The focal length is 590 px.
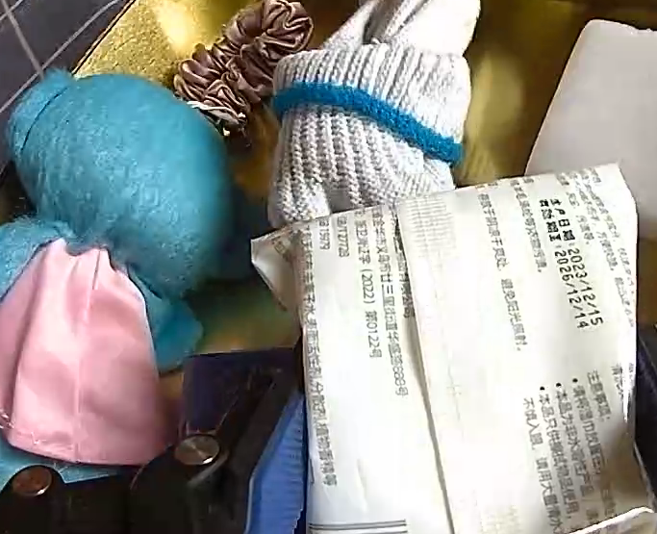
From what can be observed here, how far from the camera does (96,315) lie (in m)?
0.16

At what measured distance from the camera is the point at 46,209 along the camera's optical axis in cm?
15.8

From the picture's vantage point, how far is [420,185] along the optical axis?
141 millimetres

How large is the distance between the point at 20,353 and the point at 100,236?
41 millimetres

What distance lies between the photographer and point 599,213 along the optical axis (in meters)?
0.10

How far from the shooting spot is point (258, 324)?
18.1cm

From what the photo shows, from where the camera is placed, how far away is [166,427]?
0.552 ft

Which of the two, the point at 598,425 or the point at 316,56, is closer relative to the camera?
the point at 598,425

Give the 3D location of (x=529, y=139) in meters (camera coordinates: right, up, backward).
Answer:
(0.061, 0.039, -0.170)

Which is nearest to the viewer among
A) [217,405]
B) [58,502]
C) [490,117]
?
[58,502]

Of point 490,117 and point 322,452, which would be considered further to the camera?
point 490,117

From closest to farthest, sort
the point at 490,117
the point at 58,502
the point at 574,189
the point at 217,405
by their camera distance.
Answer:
1. the point at 58,502
2. the point at 574,189
3. the point at 217,405
4. the point at 490,117

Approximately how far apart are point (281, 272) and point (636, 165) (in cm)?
9.0

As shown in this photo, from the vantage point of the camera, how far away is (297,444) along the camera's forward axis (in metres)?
0.09

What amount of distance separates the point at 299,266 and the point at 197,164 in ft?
0.24

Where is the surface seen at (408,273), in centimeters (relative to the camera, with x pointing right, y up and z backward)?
(1.4, -0.1, -10.1)

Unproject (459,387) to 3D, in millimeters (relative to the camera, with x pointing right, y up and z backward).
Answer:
(20, -20, -93)

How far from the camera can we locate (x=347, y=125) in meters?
0.14

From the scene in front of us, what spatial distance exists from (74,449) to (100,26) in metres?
0.24

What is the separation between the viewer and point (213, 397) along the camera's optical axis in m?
0.15

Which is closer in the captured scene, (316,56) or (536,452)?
(536,452)

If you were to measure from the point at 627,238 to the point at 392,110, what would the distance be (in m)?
0.07
